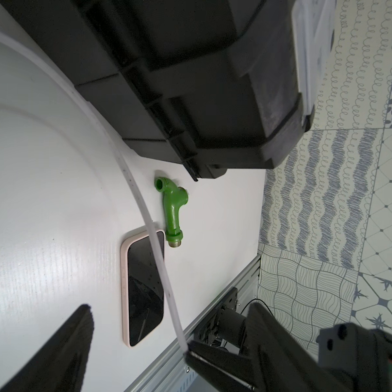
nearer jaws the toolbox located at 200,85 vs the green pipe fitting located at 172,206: the toolbox
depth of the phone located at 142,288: 12 inches
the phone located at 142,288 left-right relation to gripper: left
